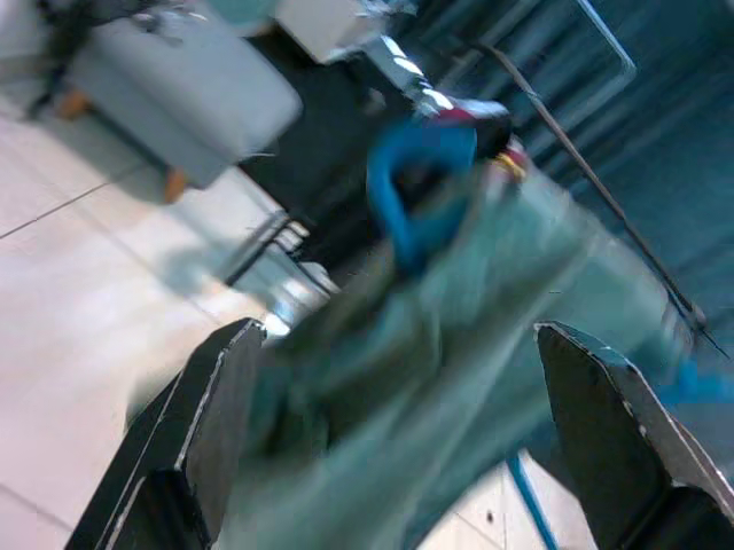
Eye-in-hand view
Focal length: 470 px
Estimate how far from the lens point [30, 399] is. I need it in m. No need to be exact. Approx. 0.82 meters.
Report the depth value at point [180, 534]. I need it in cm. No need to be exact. Approx. 7 centimeters.
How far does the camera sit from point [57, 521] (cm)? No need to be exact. Approx. 77 centimeters.
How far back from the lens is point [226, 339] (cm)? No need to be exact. Approx. 9 centimeters.
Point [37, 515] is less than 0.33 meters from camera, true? No.
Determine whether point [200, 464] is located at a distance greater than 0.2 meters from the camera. No.
